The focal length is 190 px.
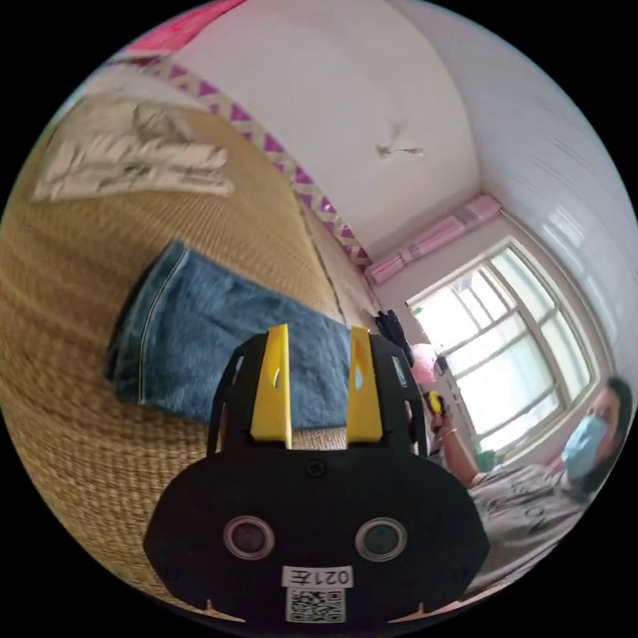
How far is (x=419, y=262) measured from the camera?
77.99 inches

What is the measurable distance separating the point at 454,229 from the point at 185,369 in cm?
248.8

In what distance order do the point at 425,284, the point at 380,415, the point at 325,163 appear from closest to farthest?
the point at 380,415, the point at 325,163, the point at 425,284

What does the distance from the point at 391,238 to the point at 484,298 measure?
1.310m

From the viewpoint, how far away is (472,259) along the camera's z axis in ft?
5.262

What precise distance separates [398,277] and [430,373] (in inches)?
49.37

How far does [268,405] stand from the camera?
71mm

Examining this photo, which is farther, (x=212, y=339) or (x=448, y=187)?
(x=448, y=187)

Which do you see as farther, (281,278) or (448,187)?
(448,187)

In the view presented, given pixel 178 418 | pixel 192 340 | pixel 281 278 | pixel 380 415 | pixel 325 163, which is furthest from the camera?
pixel 325 163

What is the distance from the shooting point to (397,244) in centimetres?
216.7

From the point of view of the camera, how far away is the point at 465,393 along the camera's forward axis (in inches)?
57.71

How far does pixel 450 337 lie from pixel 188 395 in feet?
7.391

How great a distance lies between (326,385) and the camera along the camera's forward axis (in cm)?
30.2

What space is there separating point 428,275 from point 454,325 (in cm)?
63.7

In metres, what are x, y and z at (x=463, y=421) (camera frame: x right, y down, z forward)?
(1.351, 0.937, 1.350)

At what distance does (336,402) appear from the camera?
0.989 ft

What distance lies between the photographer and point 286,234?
52.7 cm

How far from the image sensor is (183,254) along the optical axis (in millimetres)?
178

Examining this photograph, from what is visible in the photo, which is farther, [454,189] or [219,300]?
[454,189]

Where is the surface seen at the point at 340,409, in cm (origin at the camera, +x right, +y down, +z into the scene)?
(3.0, 14.6, 29.8)

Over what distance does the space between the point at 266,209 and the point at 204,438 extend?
605mm

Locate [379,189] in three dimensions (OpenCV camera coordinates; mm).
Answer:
(578, -1357, 1569)
